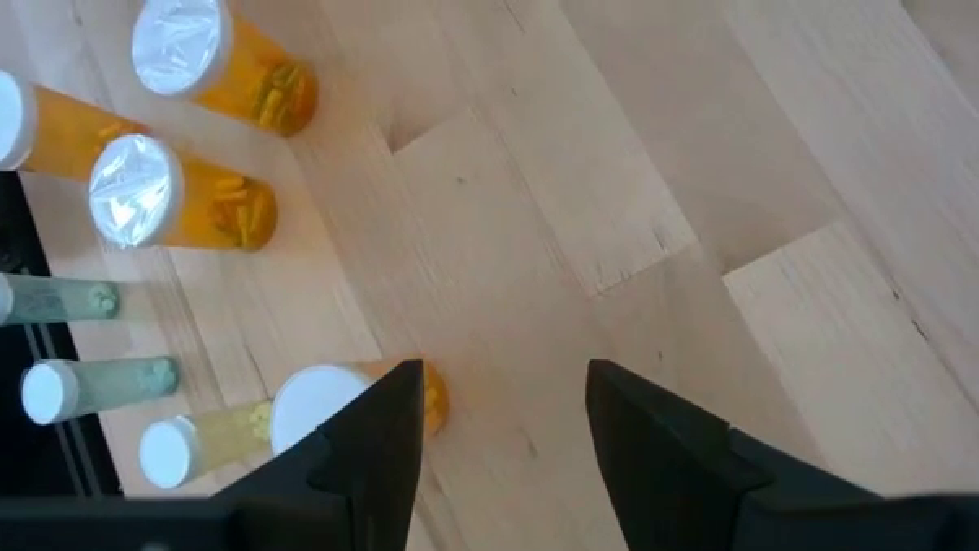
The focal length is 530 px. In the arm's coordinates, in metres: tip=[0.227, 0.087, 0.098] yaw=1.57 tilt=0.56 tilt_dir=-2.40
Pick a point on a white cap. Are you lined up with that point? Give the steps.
White cap: at (0, 106)
Going straight down, the gripper lands at: (599, 352)
Error right in the picture ≈ -0.248 m
Error up in the picture ≈ 0.107 m
Picture right, in the arm's axes = (cos(yaw), sin(yaw)) = (cos(1.57), sin(1.57)) = (0.001, 1.000)
Picture up, in the arm's axes = (-sin(yaw), cos(yaw)) = (-1.000, 0.001)
Move = error right × picture right + error up × picture up = -0.248 × (0.001, 1.000) + 0.107 × (-1.000, 0.001) = (-0.107, -0.248) m
Goal = tip + move = (0.227, 0.087) + (-0.107, -0.248) = (0.120, -0.161) m
Length of the move = √((-0.107)² + (-0.248)²) = 0.270 m
Lined up (within 0.02 m)? 0.270 ≥ 0.02, so no
